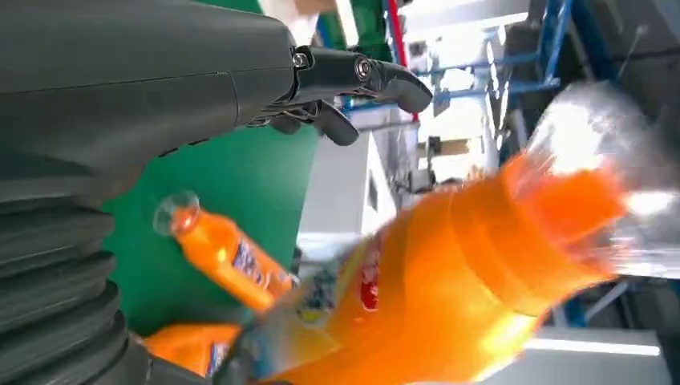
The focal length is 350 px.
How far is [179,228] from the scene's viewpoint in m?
0.47

